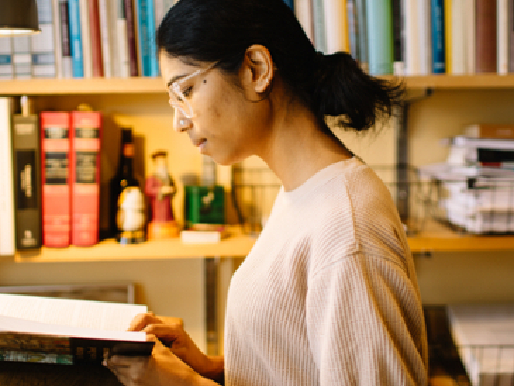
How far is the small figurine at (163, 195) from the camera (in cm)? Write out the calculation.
Opposite edges: (157, 151), (164, 239)
Actual size ~ 24.5 cm
Size in the image = sqrt((164 - 157)**2 + (239 - 151)**2) = 88 px
Focal length ~ 500 px
Distance from the camera = focal length * actual size / size in the image = 500 * 24.5 / 88 = 139.2 cm
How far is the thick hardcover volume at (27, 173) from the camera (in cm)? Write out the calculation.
Opposite edges: (25, 115), (29, 249)
Actual size ~ 33.7 cm
Size in the image = sqrt((29 - 25)**2 + (249 - 115)**2) = 134 px
Distance from the camera = focal length * actual size / size in the image = 500 * 33.7 / 134 = 125.7 cm
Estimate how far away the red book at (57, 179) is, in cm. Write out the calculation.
Opposite edges: (55, 111), (55, 246)
Actual size ~ 34.4 cm
Size in the image = 246 - 111 = 135 px
Distance from the camera = focal length * actual size / size in the image = 500 * 34.4 / 135 = 127.4 cm
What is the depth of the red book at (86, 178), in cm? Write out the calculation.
Opposite edges: (86, 111), (86, 245)
Actual size ~ 34.7 cm
Size in the image = 245 - 111 = 134 px
Distance from the camera = focal length * actual size / size in the image = 500 * 34.7 / 134 = 129.5 cm
